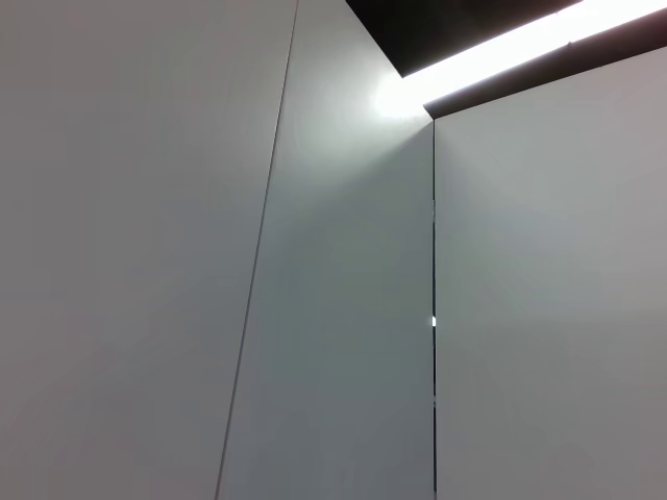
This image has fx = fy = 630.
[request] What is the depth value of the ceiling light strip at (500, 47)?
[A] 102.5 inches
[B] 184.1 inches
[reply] [A] 102.5 inches
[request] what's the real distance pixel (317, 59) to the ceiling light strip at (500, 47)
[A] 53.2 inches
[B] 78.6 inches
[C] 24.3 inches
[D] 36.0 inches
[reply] [B] 78.6 inches
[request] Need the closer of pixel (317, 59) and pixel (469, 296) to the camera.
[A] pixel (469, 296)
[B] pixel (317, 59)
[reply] [B] pixel (317, 59)
